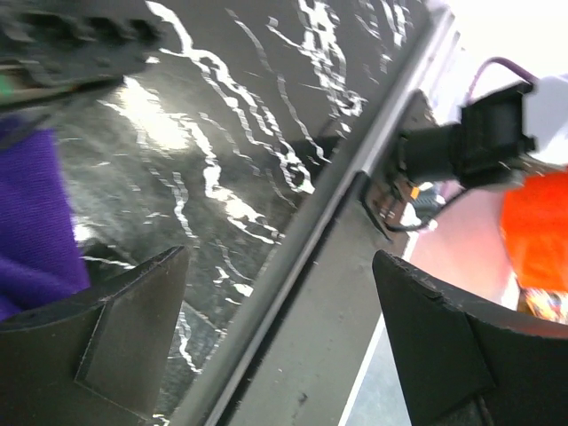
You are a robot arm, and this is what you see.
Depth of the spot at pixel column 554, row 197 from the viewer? 64 centimeters
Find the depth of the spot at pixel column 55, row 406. 7 centimeters
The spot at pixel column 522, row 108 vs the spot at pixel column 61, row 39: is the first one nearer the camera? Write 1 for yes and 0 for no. 0
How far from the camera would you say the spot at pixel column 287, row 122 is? 29 centimeters
